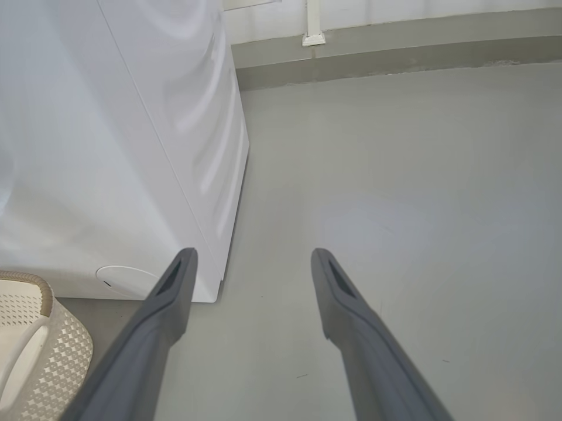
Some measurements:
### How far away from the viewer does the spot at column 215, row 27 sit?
42.2 cm

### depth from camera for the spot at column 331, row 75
85.6 cm

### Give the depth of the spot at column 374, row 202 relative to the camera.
54.6 cm

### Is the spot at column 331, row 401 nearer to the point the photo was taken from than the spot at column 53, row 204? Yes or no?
no

